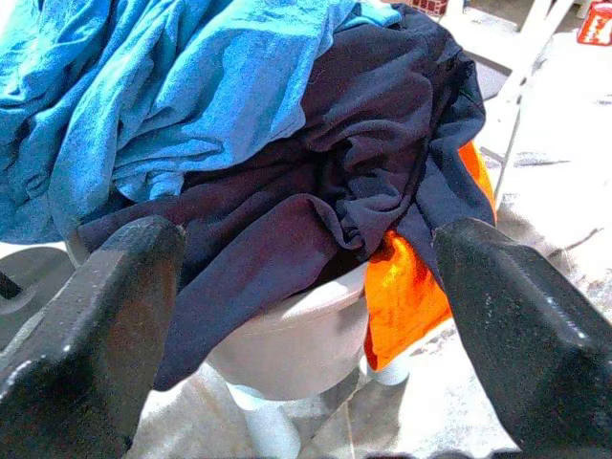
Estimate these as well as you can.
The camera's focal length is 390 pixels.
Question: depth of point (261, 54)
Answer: The distance from the camera to point (261, 54) is 185 mm.

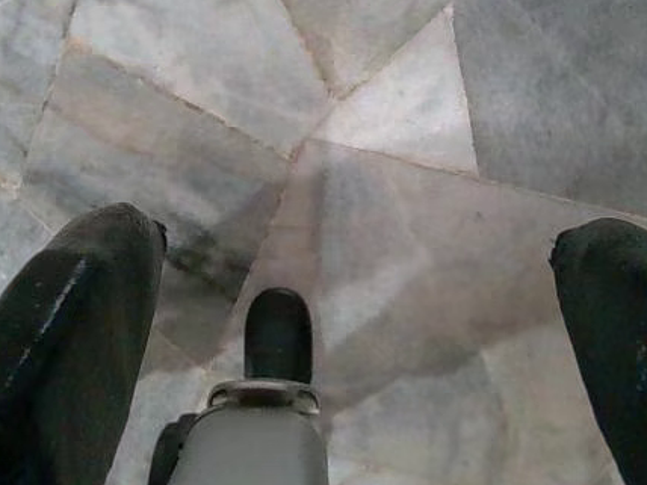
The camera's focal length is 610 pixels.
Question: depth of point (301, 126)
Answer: The distance from the camera to point (301, 126) is 635 mm.

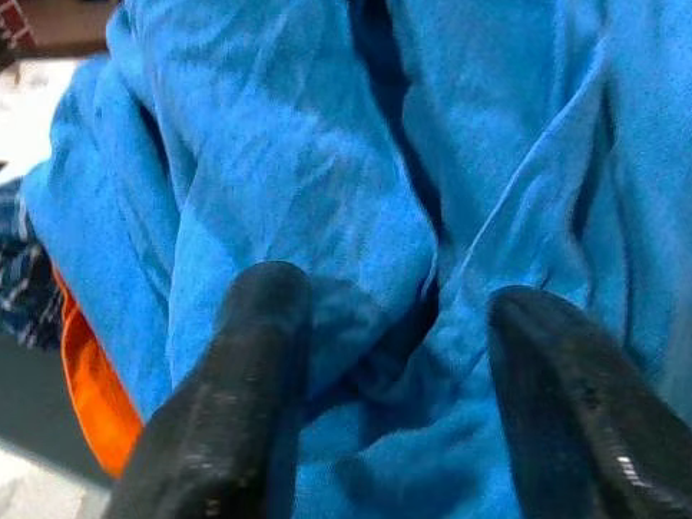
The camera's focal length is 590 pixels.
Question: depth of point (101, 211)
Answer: The distance from the camera to point (101, 211) is 183 mm.

